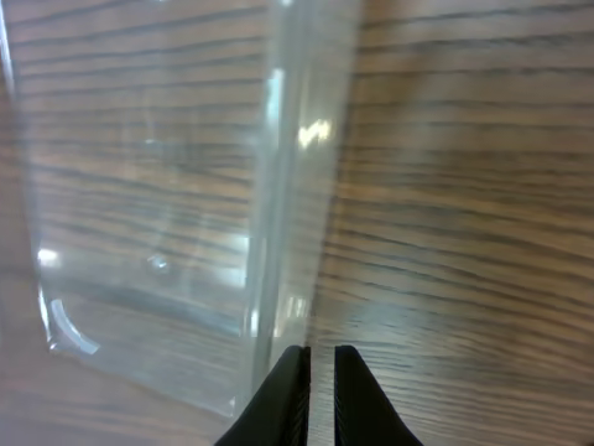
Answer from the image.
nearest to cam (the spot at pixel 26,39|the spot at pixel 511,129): spot at pixel 511,129
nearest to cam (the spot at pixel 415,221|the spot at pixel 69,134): spot at pixel 415,221
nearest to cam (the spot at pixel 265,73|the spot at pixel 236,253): spot at pixel 265,73
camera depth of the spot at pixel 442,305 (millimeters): 165
